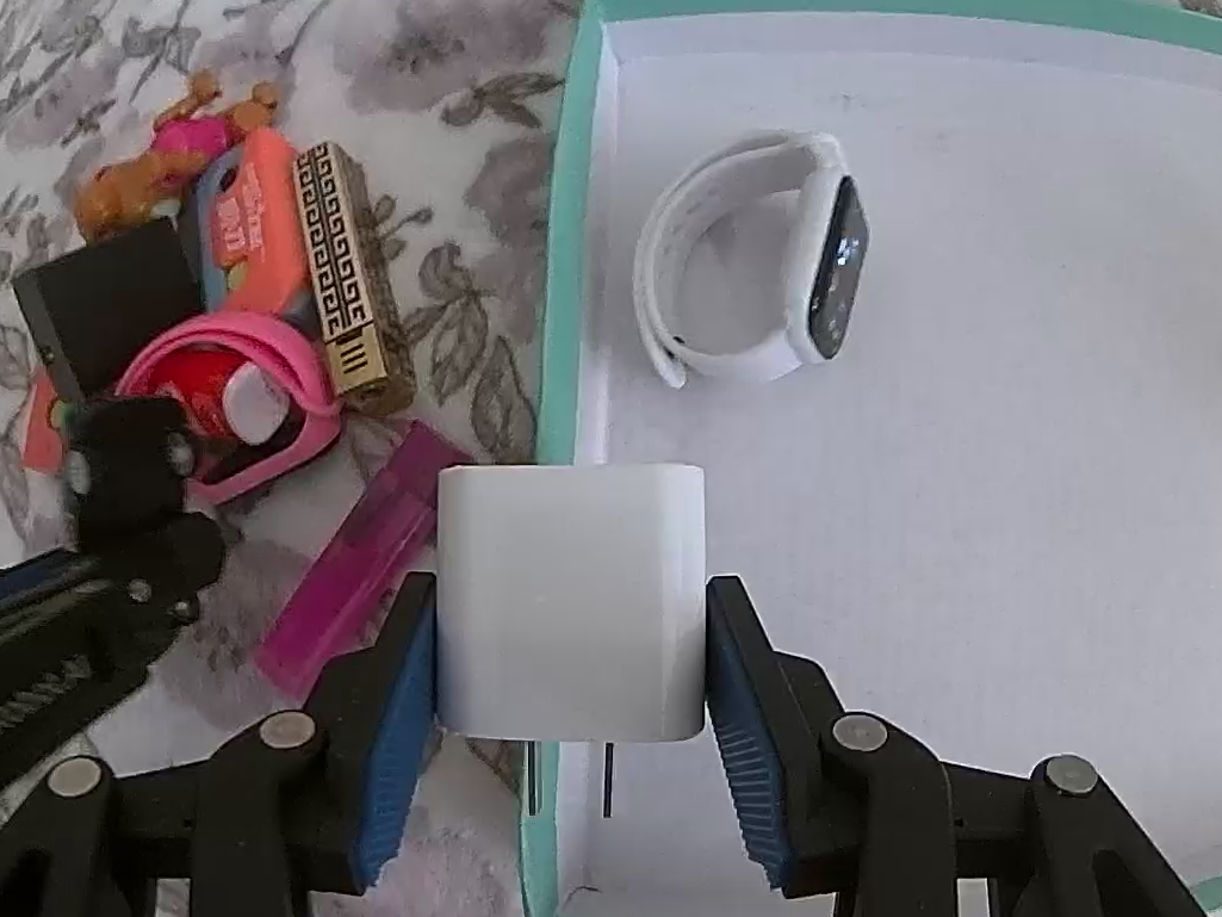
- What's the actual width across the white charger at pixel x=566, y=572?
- 0.040 m
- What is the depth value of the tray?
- 0.145 m
